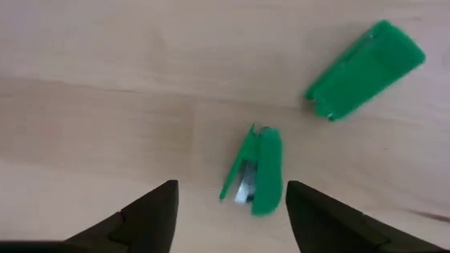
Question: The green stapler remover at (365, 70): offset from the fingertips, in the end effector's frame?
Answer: 5.3cm right, then 4.9cm up, then 1.1cm forward.

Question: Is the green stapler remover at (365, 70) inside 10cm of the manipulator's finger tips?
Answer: Yes.

